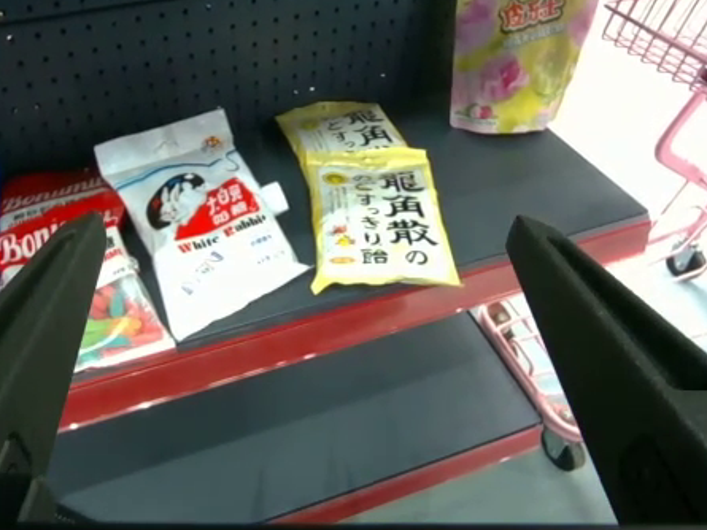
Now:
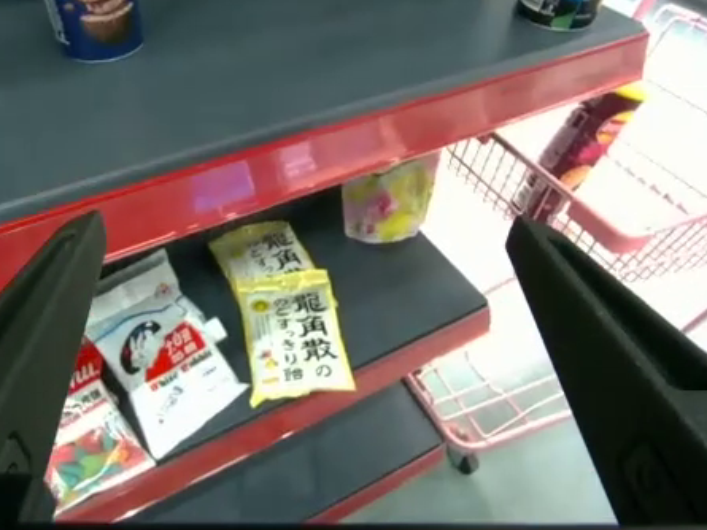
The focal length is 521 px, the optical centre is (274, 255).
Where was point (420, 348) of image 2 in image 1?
hidden
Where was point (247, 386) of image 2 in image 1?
[308, 267]
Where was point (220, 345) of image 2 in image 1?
[278, 217]
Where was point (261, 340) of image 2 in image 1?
[334, 214]
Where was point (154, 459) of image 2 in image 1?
[175, 339]
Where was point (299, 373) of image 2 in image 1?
[383, 256]
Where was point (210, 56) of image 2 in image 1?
out of view
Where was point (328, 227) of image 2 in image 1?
[427, 116]
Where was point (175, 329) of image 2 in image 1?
[222, 185]
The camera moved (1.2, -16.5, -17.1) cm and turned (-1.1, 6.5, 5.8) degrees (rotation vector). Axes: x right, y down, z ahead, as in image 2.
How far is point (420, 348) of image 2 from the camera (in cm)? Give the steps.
Match in image 1: hidden, so can't triangulate
Depth: about 72.9 cm
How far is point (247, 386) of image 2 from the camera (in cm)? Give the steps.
Match in image 1: (308, 267)
Lens distortion: small
With the camera's turn undone = (308, 267) rotated by (1.1, -6.5, -5.8) degrees = (249, 256)
Shift in y = 256 - 386 = -130 px
Pixels from centre = 256 - 255 = 1 px
Depth = (focal length * move down - pixels from centre * move ahead) / shift = (521 * (-16.5) - 1 * (-17.1)) / (-130) = (-8596.5 - (-17.1)) / (-130) = -8579.4 / (-130) = 66.0 cm
